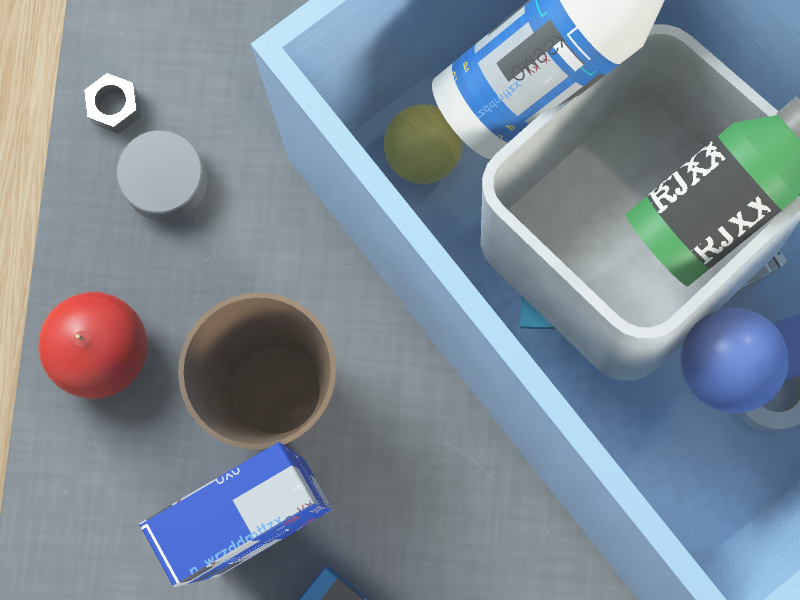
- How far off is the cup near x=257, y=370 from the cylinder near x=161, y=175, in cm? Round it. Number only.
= 14
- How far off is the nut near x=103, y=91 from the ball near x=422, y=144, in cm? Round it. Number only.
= 22
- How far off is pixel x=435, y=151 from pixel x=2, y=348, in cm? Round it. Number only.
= 92
